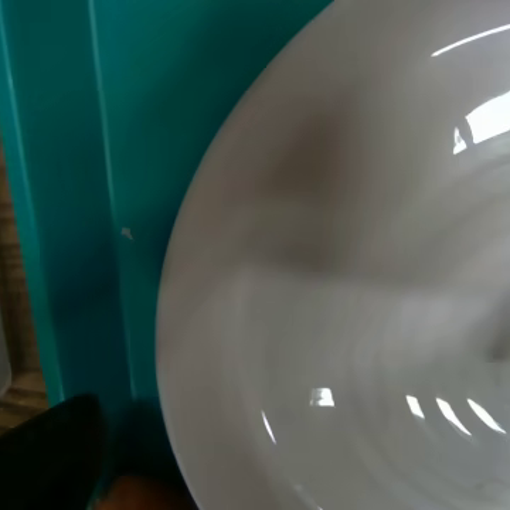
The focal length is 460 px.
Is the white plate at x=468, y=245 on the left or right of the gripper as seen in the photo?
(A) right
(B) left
(A)

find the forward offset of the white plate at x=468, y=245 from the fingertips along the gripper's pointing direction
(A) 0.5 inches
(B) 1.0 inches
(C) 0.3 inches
(B)

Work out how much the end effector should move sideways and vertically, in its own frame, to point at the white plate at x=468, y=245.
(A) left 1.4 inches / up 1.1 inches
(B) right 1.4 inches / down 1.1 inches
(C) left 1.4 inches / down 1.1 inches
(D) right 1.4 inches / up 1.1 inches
(D)

